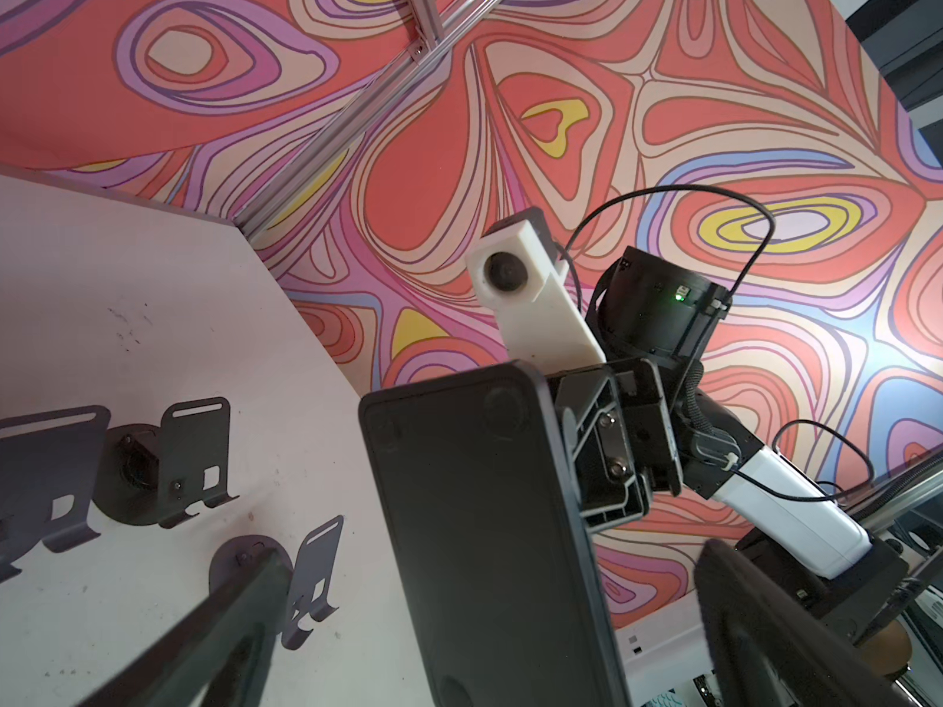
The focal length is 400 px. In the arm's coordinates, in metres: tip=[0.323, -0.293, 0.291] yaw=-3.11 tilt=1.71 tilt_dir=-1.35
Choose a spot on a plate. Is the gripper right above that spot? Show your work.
Plate: at (497, 490)
Spot straight below the gripper: below the picture
Error right in the picture ~ -0.001 m
Error up in the picture ~ 0.022 m
Picture right, in the arm's axes = (cos(yaw), sin(yaw)) = (cos(-3.11), sin(-3.11)) = (-1.000, -0.032)
Picture up, in the arm's axes = (-sin(yaw), cos(yaw)) = (0.032, -1.000)
Move = error right * picture right + error up * picture up = -0.001 * (-1.000, -0.032) + 0.022 * (0.032, -1.000) = (0.002, -0.022) m
New position = tip + move = (0.323, -0.293) + (0.002, -0.022) = (0.325, -0.315) m
Length of the move = sqrt(0.002**2 + (-0.022)**2) = 0.022 m
Lined up (within 0.02 m)? 0.022 >= 0.02, so no
